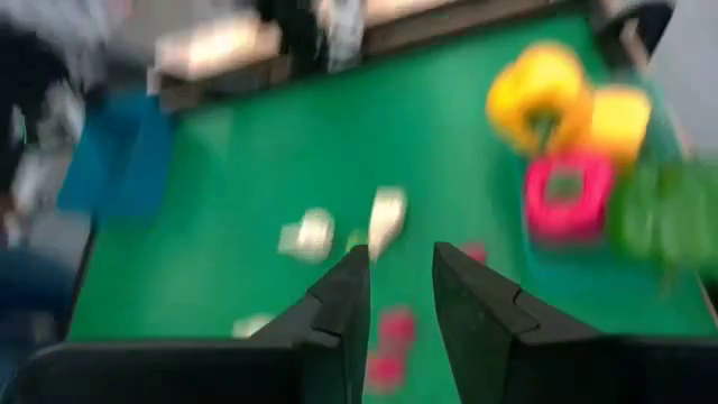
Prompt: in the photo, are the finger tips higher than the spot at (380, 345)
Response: yes

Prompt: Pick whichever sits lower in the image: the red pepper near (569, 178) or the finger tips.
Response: the finger tips

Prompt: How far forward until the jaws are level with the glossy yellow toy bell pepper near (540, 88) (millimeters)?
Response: 204

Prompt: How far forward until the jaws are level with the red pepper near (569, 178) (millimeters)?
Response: 191

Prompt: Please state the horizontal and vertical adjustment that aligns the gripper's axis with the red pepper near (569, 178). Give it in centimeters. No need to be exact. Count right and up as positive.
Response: [16, -3]

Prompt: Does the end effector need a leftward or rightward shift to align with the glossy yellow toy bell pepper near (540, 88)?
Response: right

